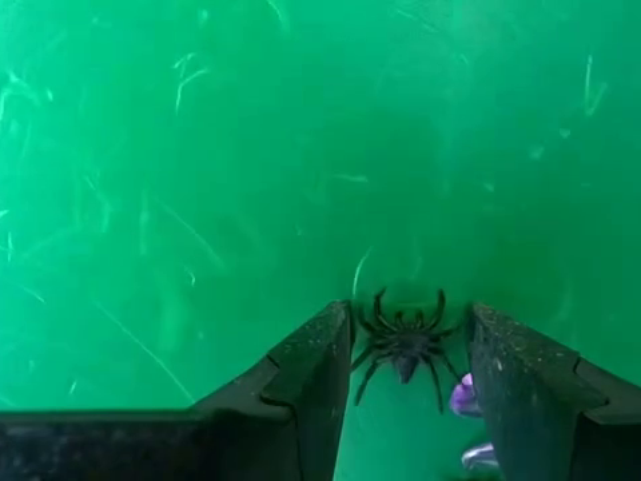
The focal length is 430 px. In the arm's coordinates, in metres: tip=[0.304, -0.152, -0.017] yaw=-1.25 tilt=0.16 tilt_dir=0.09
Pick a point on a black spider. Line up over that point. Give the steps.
Black spider: at (403, 344)
Spot straight below the gripper: (409, 319)
Error right in the image ~ -0.002 m
Error up in the image ~ -0.003 m
Image right, in the arm's axes = (cos(yaw), sin(yaw)) = (cos(-1.25), sin(-1.25)) = (0.315, -0.949)
Image up, in the arm's axes = (-sin(yaw), cos(yaw)) = (0.949, 0.315)
Move = error right * image right + error up * image up = -0.002 * (0.315, -0.949) + (-0.003) * (0.949, 0.315) = (-0.003, 0.001) m
Target = tip + move = (0.304, -0.152) + (-0.003, 0.001) = (0.301, -0.151) m
Distance to move = sqrt((-0.003)**2 + 0.001**2) = 0.003 m
Lined up before the move (within 0.02 m)? 0.003 < 0.02, so yes
